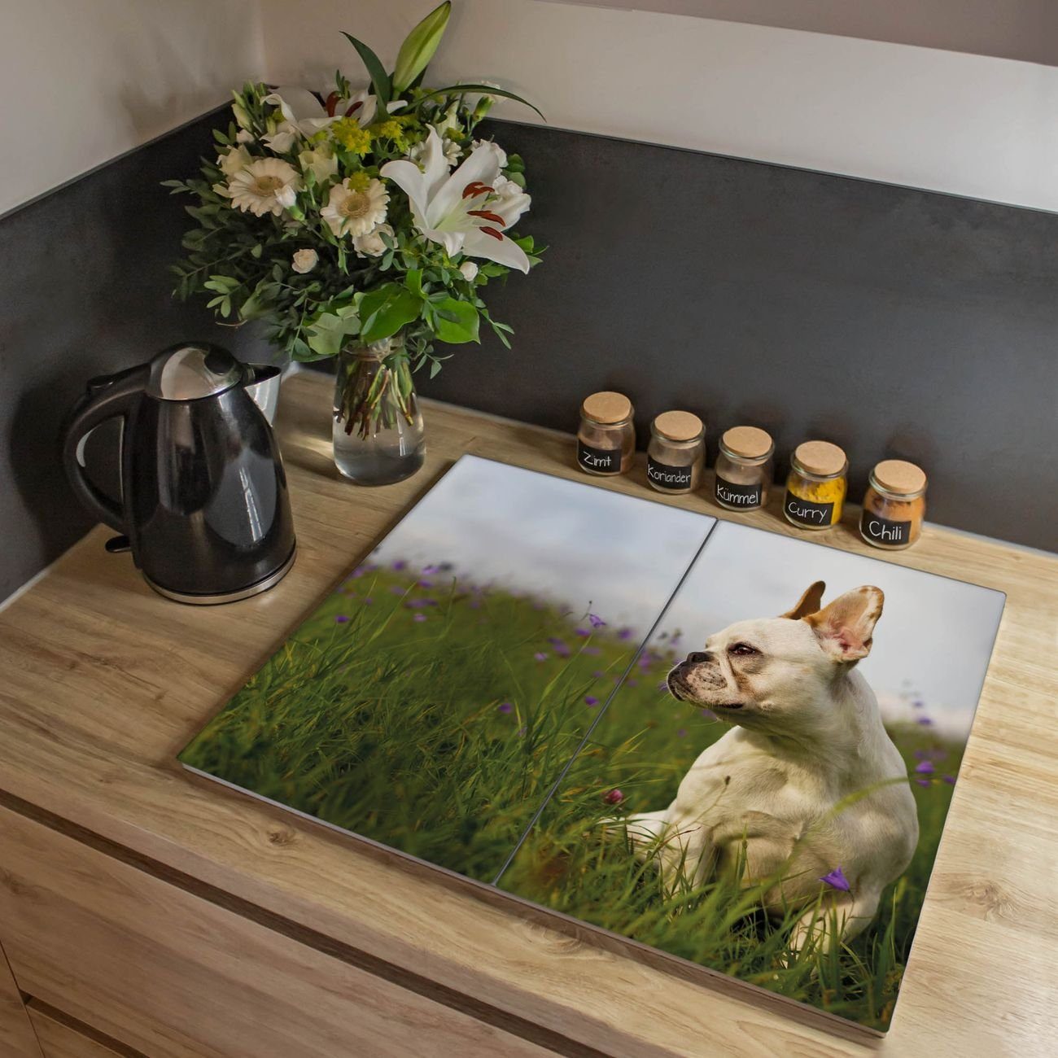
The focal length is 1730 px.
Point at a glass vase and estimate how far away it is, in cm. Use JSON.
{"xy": [377, 415], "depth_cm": 173.0}
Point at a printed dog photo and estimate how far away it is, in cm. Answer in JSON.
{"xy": [637, 723], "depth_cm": 151.3}
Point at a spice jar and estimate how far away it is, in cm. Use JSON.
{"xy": [894, 504], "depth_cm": 167.6}
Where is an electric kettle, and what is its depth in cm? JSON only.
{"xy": [190, 474], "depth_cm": 152.7}
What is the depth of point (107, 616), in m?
1.63
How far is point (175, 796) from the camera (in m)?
1.46
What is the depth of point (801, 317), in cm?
168.6
